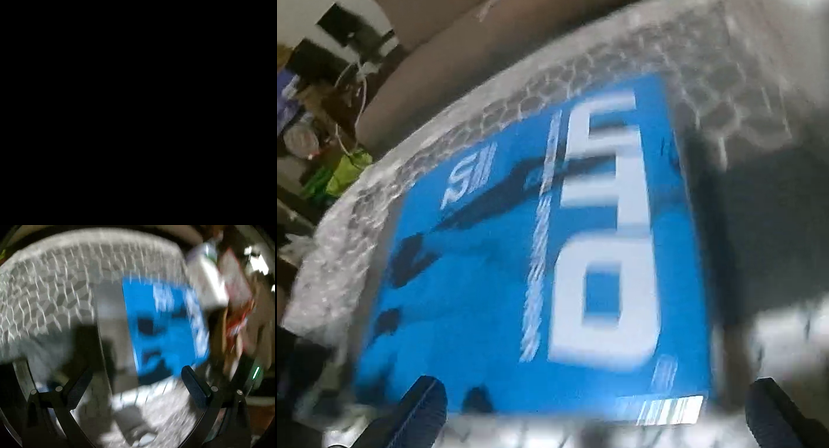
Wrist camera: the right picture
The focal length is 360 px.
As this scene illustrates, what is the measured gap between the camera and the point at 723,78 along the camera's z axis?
0.23 m

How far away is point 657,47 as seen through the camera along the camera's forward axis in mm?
301

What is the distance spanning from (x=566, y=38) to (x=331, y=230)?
515 mm

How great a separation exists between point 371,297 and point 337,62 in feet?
6.20

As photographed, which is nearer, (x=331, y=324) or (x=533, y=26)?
(x=331, y=324)

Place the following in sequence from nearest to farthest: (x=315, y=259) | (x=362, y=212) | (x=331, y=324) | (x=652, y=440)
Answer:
(x=652, y=440)
(x=331, y=324)
(x=362, y=212)
(x=315, y=259)

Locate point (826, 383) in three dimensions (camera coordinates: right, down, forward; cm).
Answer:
(10.6, 6.0, 10.0)

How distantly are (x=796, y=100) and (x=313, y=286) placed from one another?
0.67m

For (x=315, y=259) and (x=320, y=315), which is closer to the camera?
(x=320, y=315)

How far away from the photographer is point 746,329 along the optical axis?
13.4 cm

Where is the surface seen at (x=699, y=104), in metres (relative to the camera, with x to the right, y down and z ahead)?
(0.099, -0.086, 0.228)

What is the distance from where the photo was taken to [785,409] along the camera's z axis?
2.90 inches

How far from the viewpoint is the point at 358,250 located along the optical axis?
439 mm

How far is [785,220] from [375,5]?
1.94 metres

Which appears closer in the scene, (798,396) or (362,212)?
(798,396)

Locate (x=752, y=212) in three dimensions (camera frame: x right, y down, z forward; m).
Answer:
(0.099, -0.008, 0.162)

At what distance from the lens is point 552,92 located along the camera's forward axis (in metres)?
0.36

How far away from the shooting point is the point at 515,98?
396 mm

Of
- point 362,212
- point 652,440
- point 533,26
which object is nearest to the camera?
point 652,440

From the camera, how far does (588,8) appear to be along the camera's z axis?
30.50 inches

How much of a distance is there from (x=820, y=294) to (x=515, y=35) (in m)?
0.93

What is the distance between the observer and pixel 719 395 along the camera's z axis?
12.5 cm

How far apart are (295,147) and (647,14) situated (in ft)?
6.32
